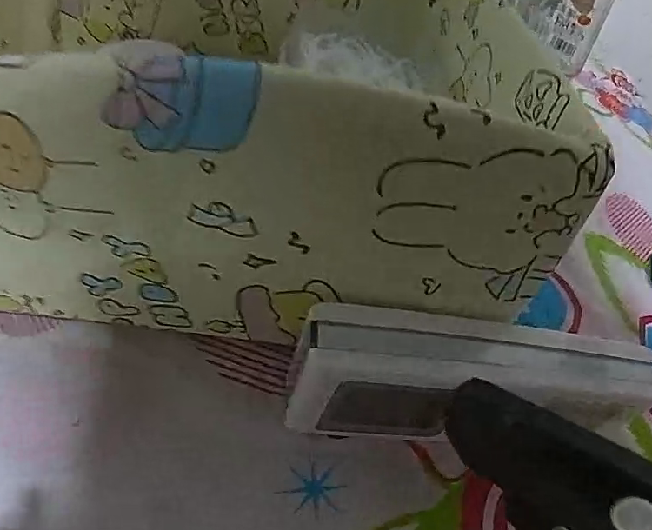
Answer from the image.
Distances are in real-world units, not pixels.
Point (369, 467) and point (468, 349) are 48mm apart.
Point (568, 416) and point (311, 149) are 112mm apart.
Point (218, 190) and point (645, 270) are 239mm apart.
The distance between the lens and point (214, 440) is 147mm.
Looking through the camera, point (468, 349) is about 136mm away.
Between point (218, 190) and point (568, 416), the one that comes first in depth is point (218, 190).
